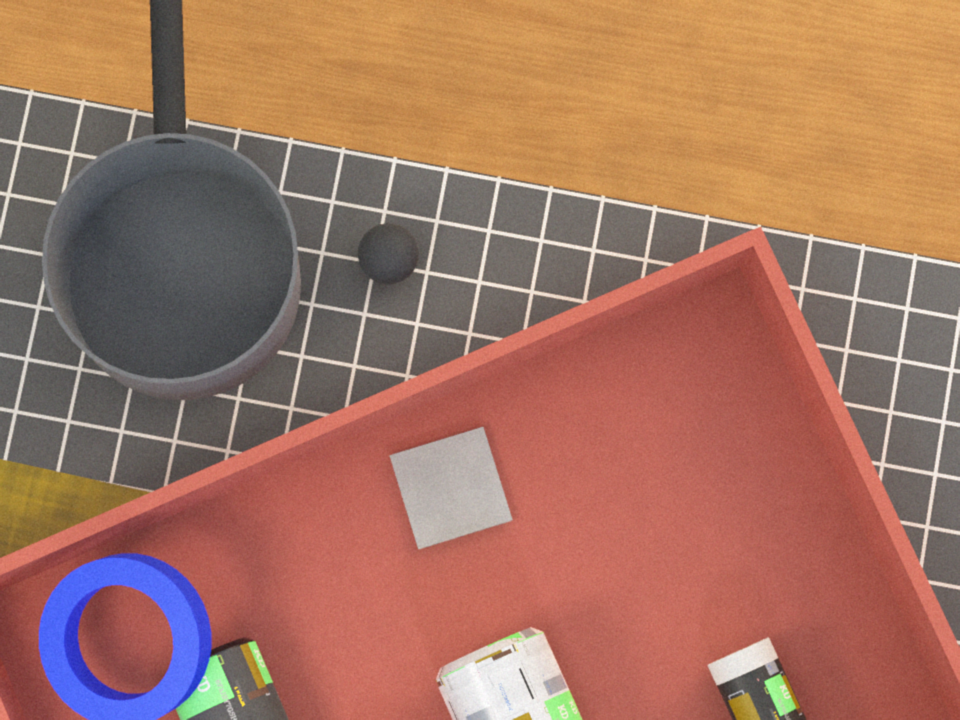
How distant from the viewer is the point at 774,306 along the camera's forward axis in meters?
1.680

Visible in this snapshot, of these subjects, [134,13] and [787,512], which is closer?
[787,512]

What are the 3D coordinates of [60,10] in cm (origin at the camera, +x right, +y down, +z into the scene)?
(-43.3, -36.0, 253.0)

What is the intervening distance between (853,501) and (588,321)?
0.225 metres

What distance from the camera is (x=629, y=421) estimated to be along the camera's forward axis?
5.626 ft

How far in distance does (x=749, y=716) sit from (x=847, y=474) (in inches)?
7.07

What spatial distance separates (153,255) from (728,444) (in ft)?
1.393

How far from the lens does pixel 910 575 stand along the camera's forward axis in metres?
1.630

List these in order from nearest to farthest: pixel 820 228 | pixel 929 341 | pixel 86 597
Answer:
pixel 86 597 → pixel 929 341 → pixel 820 228

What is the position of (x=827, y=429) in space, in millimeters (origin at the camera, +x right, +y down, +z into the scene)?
(238, 48, 1682)

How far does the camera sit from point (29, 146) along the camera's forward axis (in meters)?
1.739

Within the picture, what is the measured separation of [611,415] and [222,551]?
0.286 meters

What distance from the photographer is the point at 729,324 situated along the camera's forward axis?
1727 millimetres

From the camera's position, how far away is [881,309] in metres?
1.735

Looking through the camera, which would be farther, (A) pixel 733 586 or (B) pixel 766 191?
(B) pixel 766 191

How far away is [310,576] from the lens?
5.552ft

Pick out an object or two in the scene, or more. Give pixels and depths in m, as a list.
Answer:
- pot [173,251]: 1.726 m
- ball [388,253]: 1.690 m

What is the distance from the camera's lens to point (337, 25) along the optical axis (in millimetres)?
2534
